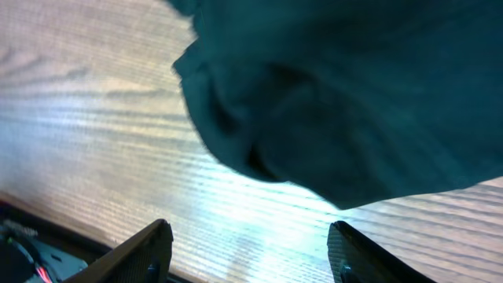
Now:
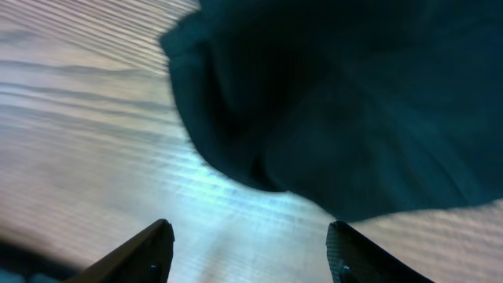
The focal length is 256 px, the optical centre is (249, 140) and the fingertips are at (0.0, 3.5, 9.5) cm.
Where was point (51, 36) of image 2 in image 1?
[99, 70]
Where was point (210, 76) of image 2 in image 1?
[212, 89]
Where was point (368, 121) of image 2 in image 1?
[351, 116]
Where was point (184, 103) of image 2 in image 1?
[195, 111]
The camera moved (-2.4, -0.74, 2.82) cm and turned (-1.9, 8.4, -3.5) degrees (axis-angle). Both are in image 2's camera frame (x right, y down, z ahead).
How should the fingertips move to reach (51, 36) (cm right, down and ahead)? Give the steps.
In image 1: (99, 70)
Lens distortion: small
With the camera's turn undone = (99, 70) rotated by (1.9, -8.4, 3.5) degrees = (47, 41)
Shift in y = 41 - 36 = 5 px, too small to triangulate
Depth ≈ 15.7 cm
Right of the camera ≈ -12.3 cm
Down from the camera ≈ -6.5 cm
Offset = (right, down, depth) - fingertips = (-12.3, -6.5, 15.7) - (0.0, 3.5, 9.5) = (-12.3, -10.0, 6.2) cm
Between the fingers? no
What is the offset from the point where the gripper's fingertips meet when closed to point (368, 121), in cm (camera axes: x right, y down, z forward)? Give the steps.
In image 1: (351, 116)
Lens distortion: small
With the camera's turn undone = (351, 116) rotated by (1.9, -8.4, 3.5) degrees = (311, 114)
Shift in x = 311 - 368 = -57 px
Pixels from centre = 311 - 249 = 62 px
Depth = (focal length × move right - pixels from centre × move ahead) / shift = (256 × (-2.4) - 62 × 2.82) / (-57) = (-614.4 - 174.84) / (-57) = -789.24 / (-57) = 13.8 cm
Right of the camera = (x - centre x) × depth / focal length = (368 - 249) × 13.8 / 256 = 6.4 cm
Down from the camera = (y - centre y) × depth / focal length = (121 - 140) × 13.8 / 256 = -1.0 cm
Offset = (right, down, depth) - fingertips = (6.4, -1.0, 13.8) - (0.0, 3.5, 9.5) = (6.4, -4.5, 4.3) cm
Between the fingers? no
